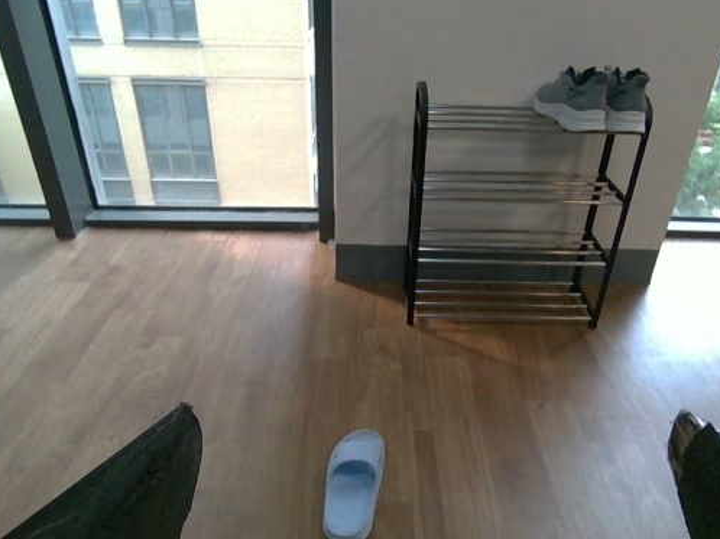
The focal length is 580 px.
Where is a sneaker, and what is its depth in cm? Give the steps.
Pixel: (570, 100)
Endpoints: (569, 129), (571, 68)
Apparent size = sqrt((571 - 569)^2 + (129 - 68)^2) = 61 px
Real size: about 13.3 cm
Depth = focal length * real size / apparent size = 580 * 13.3 / 61 = 126.5 cm
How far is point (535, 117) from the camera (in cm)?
134.5
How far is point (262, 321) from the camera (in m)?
1.344
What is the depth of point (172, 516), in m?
0.090
